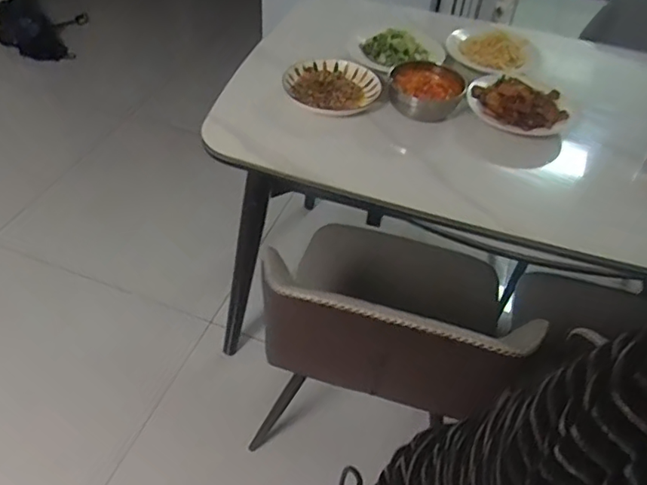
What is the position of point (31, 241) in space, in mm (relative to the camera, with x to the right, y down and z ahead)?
(-1038, -4, 2028)

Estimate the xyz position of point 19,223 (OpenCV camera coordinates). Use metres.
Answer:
(-1.080, -0.068, 2.025)

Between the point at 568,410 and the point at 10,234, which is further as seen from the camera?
the point at 10,234

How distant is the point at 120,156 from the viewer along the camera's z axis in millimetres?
2157

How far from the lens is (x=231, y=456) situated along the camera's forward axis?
5.019ft

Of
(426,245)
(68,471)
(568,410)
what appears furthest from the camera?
(68,471)

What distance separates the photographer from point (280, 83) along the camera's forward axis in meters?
1.159

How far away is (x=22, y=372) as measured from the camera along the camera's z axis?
1.546 meters

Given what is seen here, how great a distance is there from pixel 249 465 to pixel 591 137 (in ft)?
3.784

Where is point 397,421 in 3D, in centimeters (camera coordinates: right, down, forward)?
(18.1, 43.6, 139.0)

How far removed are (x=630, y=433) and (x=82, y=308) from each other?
1559mm

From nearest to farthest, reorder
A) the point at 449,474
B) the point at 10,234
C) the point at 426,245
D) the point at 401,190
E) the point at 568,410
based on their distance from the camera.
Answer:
the point at 568,410 < the point at 449,474 < the point at 401,190 < the point at 426,245 < the point at 10,234

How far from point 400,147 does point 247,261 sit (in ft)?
1.559

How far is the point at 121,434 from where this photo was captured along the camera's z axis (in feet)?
4.981

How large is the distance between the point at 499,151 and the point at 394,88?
0.241 meters

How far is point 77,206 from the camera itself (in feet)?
6.936

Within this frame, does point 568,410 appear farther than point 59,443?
No

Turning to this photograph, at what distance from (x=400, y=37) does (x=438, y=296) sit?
0.613 metres

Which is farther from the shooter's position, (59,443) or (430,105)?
(59,443)

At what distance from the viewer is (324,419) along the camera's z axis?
146.2cm

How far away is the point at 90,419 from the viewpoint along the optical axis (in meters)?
1.514

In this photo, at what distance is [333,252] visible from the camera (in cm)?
138.3

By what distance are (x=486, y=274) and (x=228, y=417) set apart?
2.569ft
